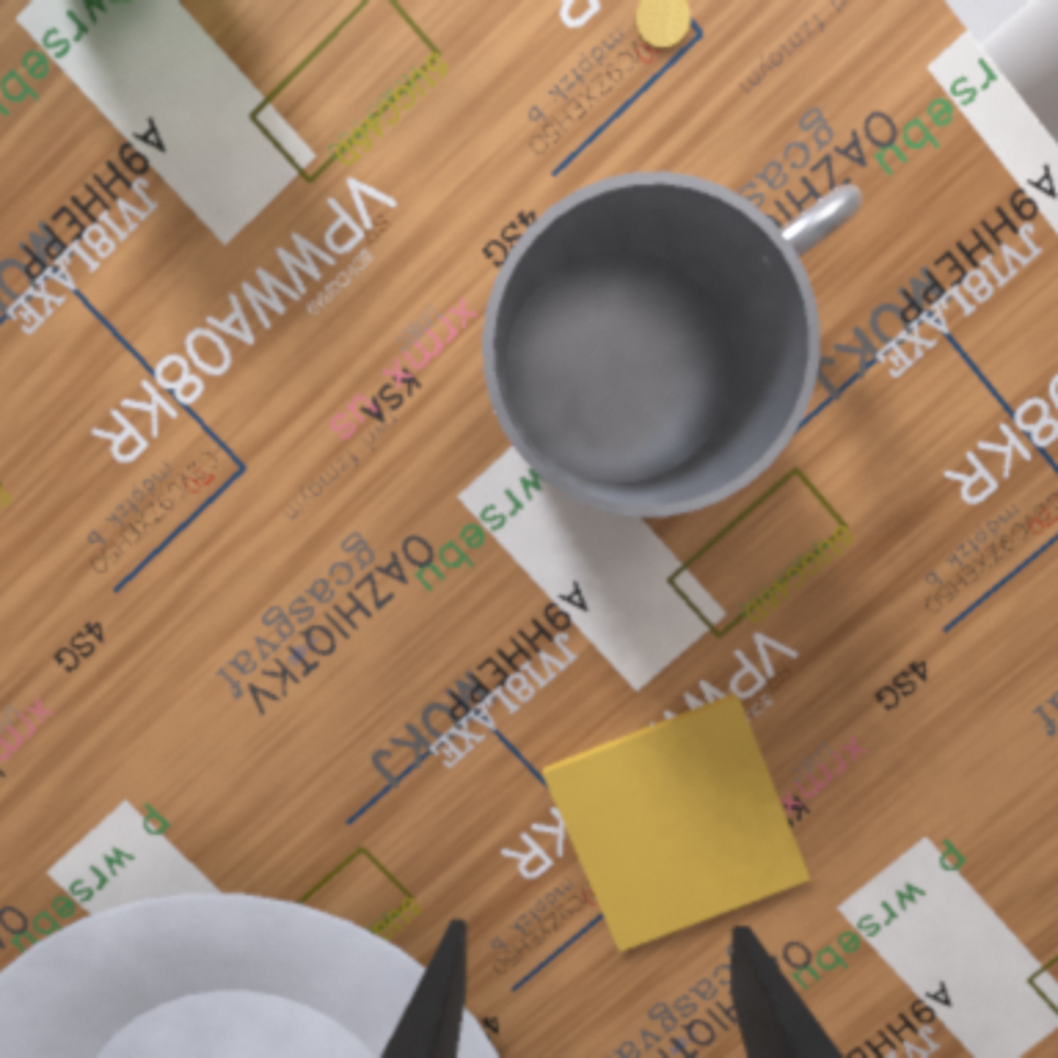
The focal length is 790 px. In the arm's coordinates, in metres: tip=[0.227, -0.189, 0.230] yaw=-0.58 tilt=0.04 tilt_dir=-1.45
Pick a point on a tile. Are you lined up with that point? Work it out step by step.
Tile: at (676, 822)
Spot straight below the gripper: (559, 623)
Offset right in the picture ≈ 0.047 m
Offset up in the picture ≈ -0.079 m
Picture right, in the arm's axes = (cos(yaw), sin(yaw)) = (cos(-0.58), sin(-0.58)) = (0.836, -0.548)
Picture up, in the arm's axes = (-sin(yaw), cos(yaw)) = (0.548, 0.836)
Move = offset right × picture right + offset up × picture up = 0.047 × (0.836, -0.548) + (-0.079) × (0.548, 0.836) = (-0.004, -0.092) m
New position = tip + move = (0.227, -0.189) + (-0.004, -0.092) = (0.223, -0.281) m
Distance to move = √((-0.004)² + (-0.092)²) = 0.092 m
Lined up (within 0.02 m)? 0.092 ≥ 0.02, so no
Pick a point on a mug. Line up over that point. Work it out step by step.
Mug: at (657, 340)
Spot straight below the gripper: (559, 623)
Offset right in the picture ≈ 0.035 m
Offset up in the picture ≈ 0.108 m
Picture right, in the arm's axes = (cos(yaw), sin(yaw)) = (cos(-0.58), sin(-0.58)) = (0.836, -0.548)
Picture up, in the arm's axes = (-sin(yaw), cos(yaw)) = (0.548, 0.836)
Move = offset right × picture right + offset up × picture up = 0.035 × (0.836, -0.548) + 0.108 × (0.548, 0.836) = (0.088, 0.071) m
New position = tip + move = (0.227, -0.189) + (0.088, 0.071) = (0.315, -0.118) m
Distance to move = √(0.088² + 0.071²) = 0.113 m
Lined up to begin with (within 0.02 m)? 0.113 ≥ 0.02, so no
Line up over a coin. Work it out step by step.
Coin: at (662, 23)
Spot straight below the gripper: (559, 623)
Offset right in the picture ≈ 0.033 m
Offset up in the picture ≈ 0.216 m
Picture right, in the arm's axes = (cos(yaw), sin(yaw)) = (cos(-0.58), sin(-0.58)) = (0.836, -0.548)
Picture up, in the arm's axes = (-sin(yaw), cos(yaw)) = (0.548, 0.836)
Move = offset right × picture right + offset up × picture up = 0.033 × (0.836, -0.548) + 0.216 × (0.548, 0.836) = (0.146, 0.162) m
New position = tip + move = (0.227, -0.189) + (0.146, 0.162) = (0.373, -0.027) m
Distance to move = √(0.146² + 0.162²) = 0.218 m
Lined up to begin with (within 0.02 m)? 0.218 ≥ 0.02, so no
